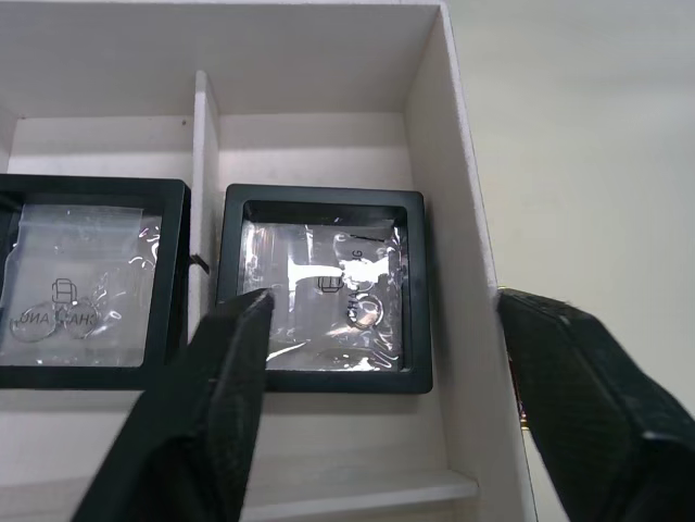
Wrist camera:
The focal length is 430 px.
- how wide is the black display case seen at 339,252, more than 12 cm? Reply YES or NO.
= NO.
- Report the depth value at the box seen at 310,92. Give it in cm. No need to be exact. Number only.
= 16
